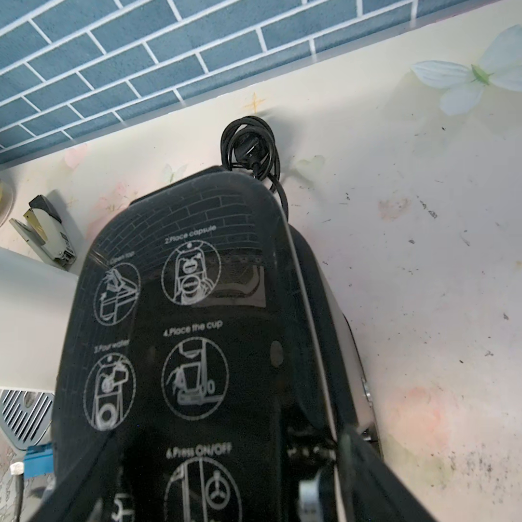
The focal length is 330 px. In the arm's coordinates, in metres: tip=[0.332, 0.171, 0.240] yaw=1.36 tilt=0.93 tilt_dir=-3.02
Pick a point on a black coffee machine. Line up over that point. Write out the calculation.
Black coffee machine: pixel (213, 425)
Spot straight below the gripper: (324, 418)
Gap right in the picture ≈ 0.002 m
Gap up in the picture ≈ 0.006 m (measured in the arm's xy plane; from this camera angle, the point appears below the landing spot)
Picture right, in the arm's axes = (cos(yaw), sin(yaw)) = (cos(1.36), sin(1.36)) = (0.209, 0.978)
Picture up, in the arm's axes = (-sin(yaw), cos(yaw)) = (-0.978, 0.209)
Move = gap right × picture right + gap up × picture up = 0.002 × (0.209, 0.978) + 0.006 × (-0.978, 0.209) = (-0.005, 0.003) m
Target = tip + move = (0.332, 0.171) + (-0.005, 0.003) = (0.327, 0.174) m
Length of the move = √((-0.005)² + 0.003²) = 0.006 m
Already lined up (within 0.02 m)? 0.006 < 0.02, so yes
